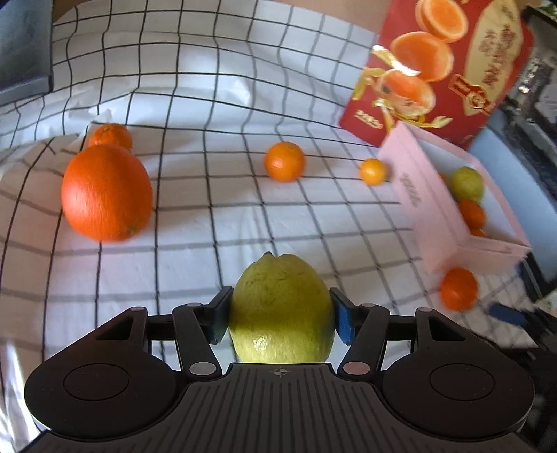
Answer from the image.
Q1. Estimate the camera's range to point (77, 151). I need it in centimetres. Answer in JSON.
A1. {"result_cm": 20}

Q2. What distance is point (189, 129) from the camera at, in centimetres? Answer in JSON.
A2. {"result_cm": 26}

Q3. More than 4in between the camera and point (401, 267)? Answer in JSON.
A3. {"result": true}

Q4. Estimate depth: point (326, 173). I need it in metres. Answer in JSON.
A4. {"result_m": 0.29}

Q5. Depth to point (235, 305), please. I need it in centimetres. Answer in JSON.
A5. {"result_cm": 12}

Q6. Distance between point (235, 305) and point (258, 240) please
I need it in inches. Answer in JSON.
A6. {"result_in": 4}

